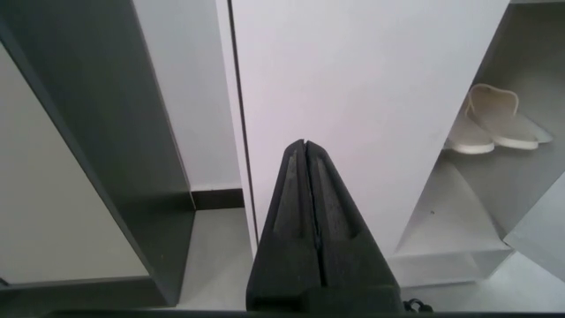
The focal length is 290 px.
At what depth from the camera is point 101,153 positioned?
361 mm

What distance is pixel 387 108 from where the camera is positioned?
1.012ft

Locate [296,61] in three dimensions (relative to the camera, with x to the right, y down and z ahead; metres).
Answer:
(0.015, -0.093, 0.264)

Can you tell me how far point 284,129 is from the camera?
0.313m

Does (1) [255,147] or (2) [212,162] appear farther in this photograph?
(2) [212,162]

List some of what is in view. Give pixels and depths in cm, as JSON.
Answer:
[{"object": "dark grey panel", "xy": [116, 132], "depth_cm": 39.5}, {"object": "dark skirting board", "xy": [216, 199], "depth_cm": 76.1}]

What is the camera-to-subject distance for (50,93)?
28.1 centimetres

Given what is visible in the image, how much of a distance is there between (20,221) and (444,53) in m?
0.538

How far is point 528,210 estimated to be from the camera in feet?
1.599

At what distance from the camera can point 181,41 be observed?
506 mm

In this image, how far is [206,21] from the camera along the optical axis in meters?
0.489

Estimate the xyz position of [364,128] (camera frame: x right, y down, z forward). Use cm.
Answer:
(9.4, -4.0, 32.4)

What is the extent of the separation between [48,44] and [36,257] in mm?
336

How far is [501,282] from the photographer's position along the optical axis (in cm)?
62.3

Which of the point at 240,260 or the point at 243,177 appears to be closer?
the point at 243,177

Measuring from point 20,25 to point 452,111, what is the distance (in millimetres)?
422

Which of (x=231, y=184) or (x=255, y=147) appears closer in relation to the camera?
(x=255, y=147)

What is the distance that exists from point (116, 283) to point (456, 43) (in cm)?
60.8
